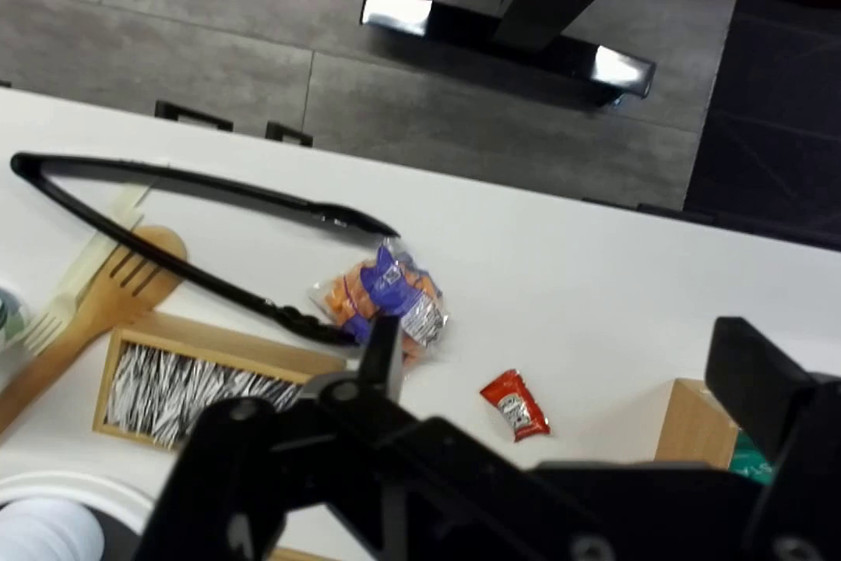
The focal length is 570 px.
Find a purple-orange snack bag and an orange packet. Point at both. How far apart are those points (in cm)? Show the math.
Purple-orange snack bag: pixel (388, 293), depth ≈ 47.6 cm
Orange packet: pixel (515, 405), depth ≈ 52.0 cm
Difference across the image ≈ 15.2 cm
Depth difference = 52.0 − 47.6 = 4.4 cm
Distance = √(difference across the image² + depth difference²) = √(15.2² + 4.4²) = 15.8 cm
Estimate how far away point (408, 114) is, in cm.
137.3
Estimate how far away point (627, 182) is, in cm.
143.2
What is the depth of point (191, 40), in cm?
132.1
